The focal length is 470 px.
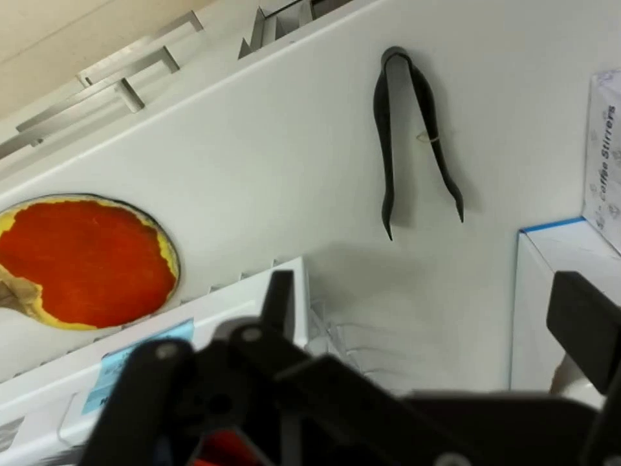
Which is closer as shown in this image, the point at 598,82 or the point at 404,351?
the point at 598,82

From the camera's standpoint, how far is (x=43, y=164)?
0.399 metres

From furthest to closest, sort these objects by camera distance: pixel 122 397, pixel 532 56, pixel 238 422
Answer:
pixel 532 56 > pixel 238 422 > pixel 122 397

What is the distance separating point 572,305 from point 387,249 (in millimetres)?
328

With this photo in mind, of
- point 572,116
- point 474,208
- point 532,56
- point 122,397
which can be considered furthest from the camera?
point 474,208

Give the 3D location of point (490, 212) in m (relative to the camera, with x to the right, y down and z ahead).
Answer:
(0.175, -0.020, 0.455)

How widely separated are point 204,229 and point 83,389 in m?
0.167

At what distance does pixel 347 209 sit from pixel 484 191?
0.428 ft

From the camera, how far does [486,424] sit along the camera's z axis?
0.283 feet

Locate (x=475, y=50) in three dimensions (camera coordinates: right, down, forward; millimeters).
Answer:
(126, -139, 357)

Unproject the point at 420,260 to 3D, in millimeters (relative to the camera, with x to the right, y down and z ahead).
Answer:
(114, 28, 484)

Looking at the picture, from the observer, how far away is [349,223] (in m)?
0.446

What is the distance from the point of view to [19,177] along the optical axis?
39.9 centimetres

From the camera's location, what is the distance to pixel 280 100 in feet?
1.209

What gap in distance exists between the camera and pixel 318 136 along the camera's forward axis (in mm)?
390

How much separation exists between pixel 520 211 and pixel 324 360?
416 mm

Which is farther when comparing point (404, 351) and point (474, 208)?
point (404, 351)

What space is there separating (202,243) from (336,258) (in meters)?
0.130

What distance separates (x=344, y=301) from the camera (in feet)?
1.661

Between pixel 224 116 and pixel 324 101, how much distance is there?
78 mm

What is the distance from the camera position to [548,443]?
82 mm

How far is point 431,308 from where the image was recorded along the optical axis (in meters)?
0.526

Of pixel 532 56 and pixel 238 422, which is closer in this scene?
pixel 238 422
